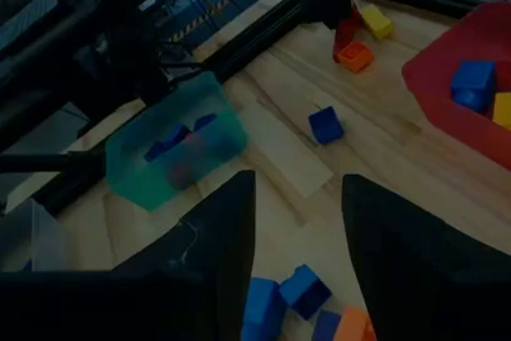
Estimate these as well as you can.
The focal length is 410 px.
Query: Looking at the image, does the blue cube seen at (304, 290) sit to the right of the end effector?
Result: yes
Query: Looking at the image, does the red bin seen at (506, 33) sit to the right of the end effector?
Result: yes
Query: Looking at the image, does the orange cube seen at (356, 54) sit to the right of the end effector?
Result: yes
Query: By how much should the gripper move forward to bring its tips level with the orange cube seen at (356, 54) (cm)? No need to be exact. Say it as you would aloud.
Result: forty-two centimetres
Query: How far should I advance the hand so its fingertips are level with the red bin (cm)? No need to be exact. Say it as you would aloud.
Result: thirty-one centimetres
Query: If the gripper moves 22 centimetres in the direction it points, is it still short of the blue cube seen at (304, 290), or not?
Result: no
